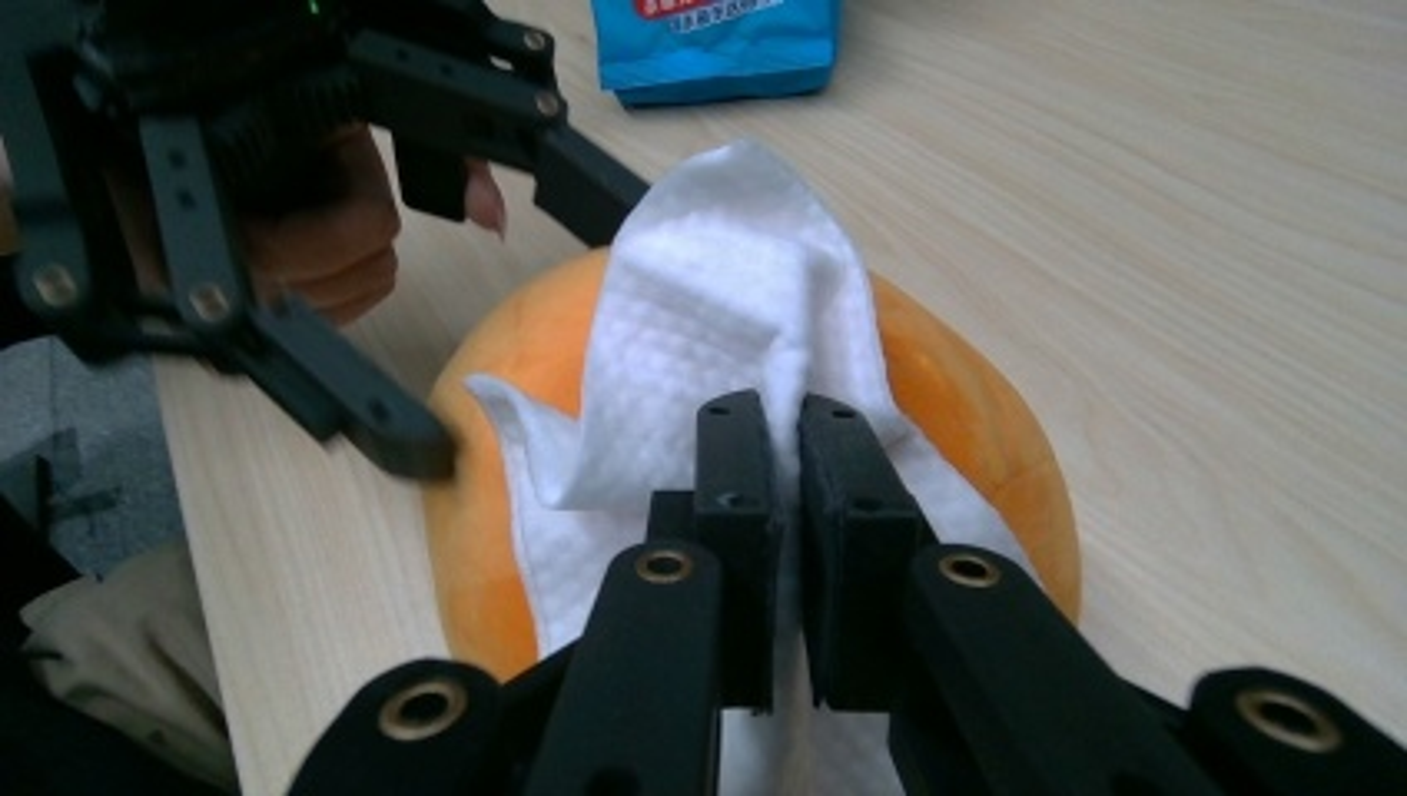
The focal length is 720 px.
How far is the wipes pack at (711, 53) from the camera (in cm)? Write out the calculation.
Actual span ≈ 10.8 cm
Edge pixels: (598, 53), (834, 53)
Span in the image = 834 - 598 = 236 px
Depth = focal length · actual span / span in the image = 720 · 10.8 / 236 = 32.9 cm
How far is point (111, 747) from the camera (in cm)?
26.8
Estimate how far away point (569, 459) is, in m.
0.110
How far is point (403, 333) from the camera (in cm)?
28.1
